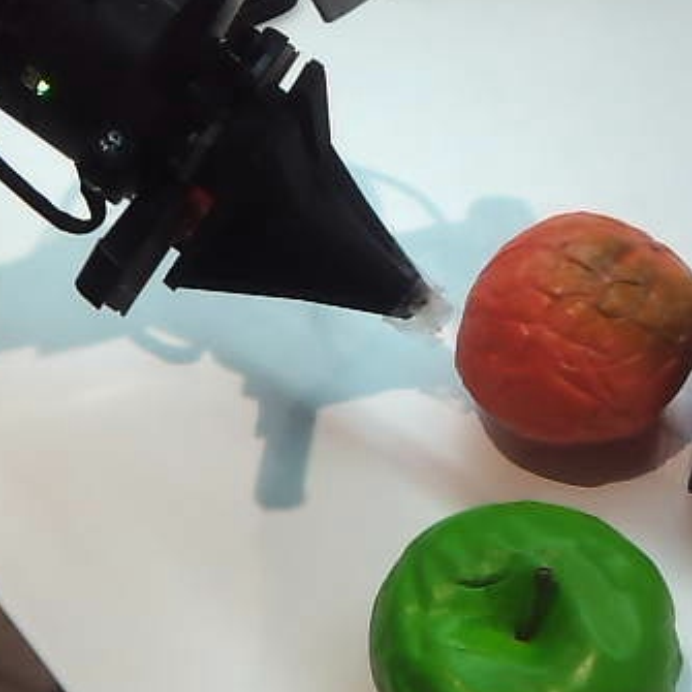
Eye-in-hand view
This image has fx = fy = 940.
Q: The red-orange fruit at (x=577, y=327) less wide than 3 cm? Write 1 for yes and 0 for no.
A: 0
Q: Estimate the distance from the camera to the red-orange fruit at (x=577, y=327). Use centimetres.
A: It's about 27 cm away.
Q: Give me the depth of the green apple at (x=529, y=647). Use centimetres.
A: Somewhere near 24 cm.
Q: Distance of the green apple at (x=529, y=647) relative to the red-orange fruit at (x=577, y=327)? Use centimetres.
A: Close to 10 cm.
